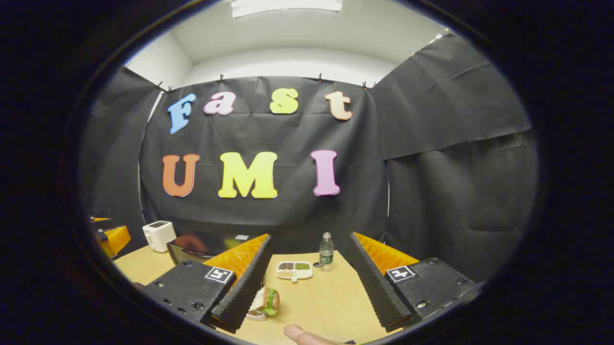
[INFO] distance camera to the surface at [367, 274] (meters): 0.08
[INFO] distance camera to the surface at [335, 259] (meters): 0.68
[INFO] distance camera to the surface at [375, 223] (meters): 0.92
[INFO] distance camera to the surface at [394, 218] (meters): 0.84
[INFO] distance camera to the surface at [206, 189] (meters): 0.77
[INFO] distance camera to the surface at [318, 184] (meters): 0.90
